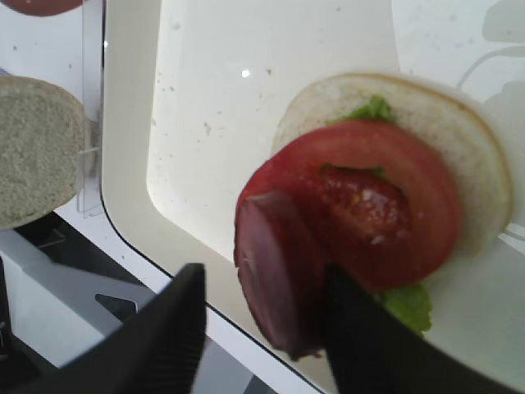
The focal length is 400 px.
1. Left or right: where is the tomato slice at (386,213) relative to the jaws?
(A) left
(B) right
B
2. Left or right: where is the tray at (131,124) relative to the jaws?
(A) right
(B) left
B
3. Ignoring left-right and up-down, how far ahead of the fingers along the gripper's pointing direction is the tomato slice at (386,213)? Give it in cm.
1.5 centimetres
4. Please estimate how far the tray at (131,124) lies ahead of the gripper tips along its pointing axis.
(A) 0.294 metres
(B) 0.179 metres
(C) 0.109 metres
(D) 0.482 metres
C
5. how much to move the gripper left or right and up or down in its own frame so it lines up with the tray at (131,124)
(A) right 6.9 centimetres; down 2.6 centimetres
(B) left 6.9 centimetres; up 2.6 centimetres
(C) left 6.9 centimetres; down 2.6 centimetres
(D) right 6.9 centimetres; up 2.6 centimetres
B
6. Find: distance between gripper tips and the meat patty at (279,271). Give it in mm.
14 millimetres
